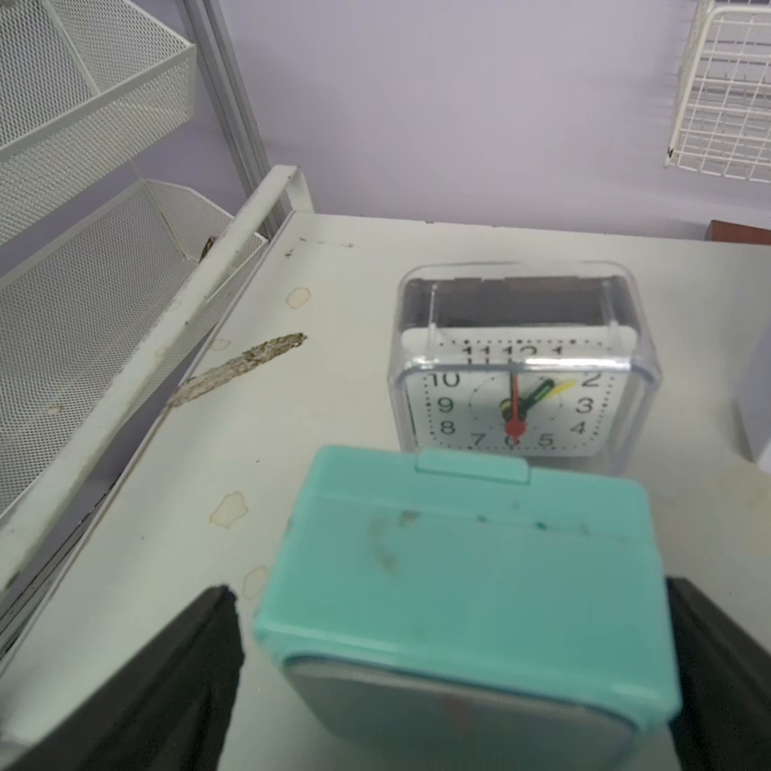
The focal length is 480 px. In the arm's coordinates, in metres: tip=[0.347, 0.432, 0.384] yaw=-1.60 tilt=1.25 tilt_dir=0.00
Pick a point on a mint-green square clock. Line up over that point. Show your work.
Mint-green square clock: at (470, 583)
Going straight down, the gripper lands at: (446, 607)
Error right in the picture ≈ 0.006 m
Error up in the picture ≈ -0.007 m (measured in the arm's xy plane; from this camera angle, the point appears above the landing spot)
Picture right, in the arm's axes = (cos(yaw), sin(yaw)) = (cos(-1.60), sin(-1.60)) = (-0.029, -1.000)
Picture up, in the arm's axes = (-sin(yaw), cos(yaw)) = (1.000, -0.029)
Move = error right * picture right + error up * picture up = 0.006 * (-0.029, -1.000) + (-0.007) * (1.000, -0.029) = (-0.007, -0.006) m
Target = tip + move = (0.347, 0.432) + (-0.007, -0.006) = (0.340, 0.426) m
Length of the move = sqrt((-0.007)^2 + (-0.006)^2) = 0.009 m
Lined up before the move (within 0.02 m)? 0.009 < 0.02, so yes
